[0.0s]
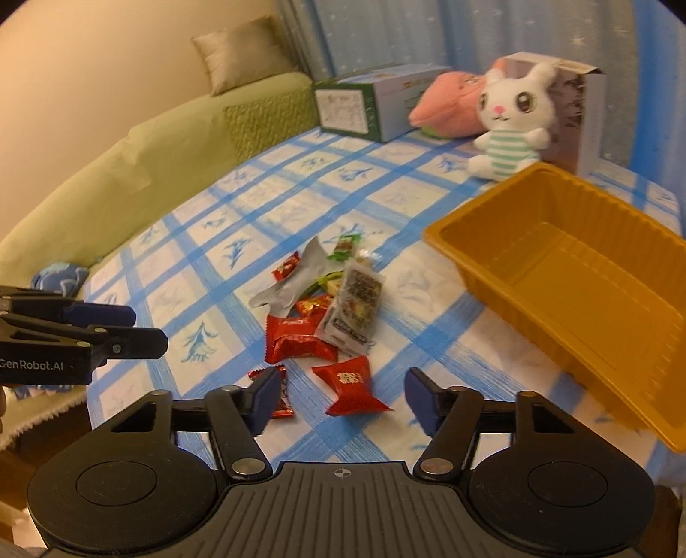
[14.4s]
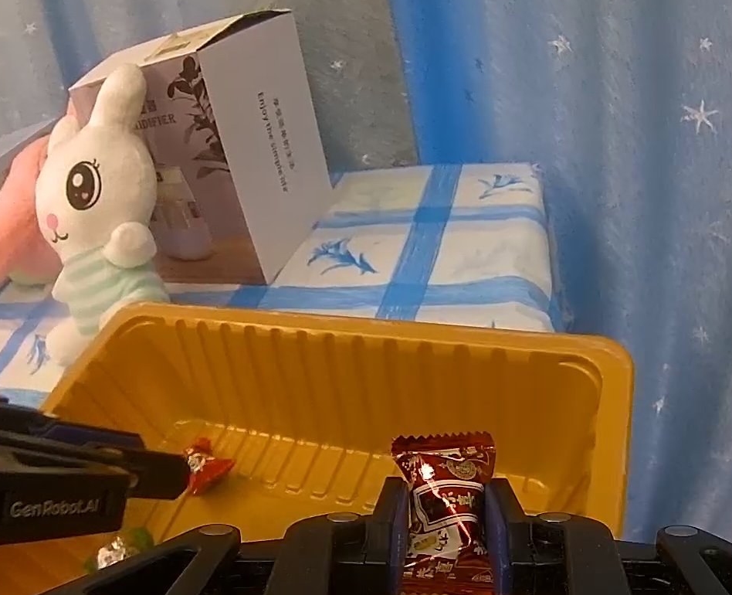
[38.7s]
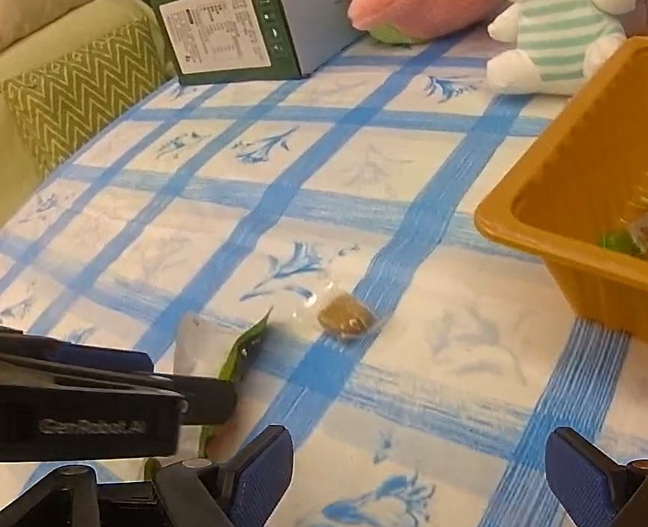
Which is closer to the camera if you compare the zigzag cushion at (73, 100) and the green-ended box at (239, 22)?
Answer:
the green-ended box
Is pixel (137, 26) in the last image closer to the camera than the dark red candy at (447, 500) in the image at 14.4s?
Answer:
nope
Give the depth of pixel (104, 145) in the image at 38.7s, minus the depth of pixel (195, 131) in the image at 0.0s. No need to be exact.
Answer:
-24 inches
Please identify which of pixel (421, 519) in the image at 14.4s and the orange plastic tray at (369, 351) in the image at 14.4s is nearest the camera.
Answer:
pixel (421, 519) in the image at 14.4s
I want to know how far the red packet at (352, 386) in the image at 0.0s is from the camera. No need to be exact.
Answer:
approx. 9 inches
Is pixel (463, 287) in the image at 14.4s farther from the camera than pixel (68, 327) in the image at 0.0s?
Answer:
yep
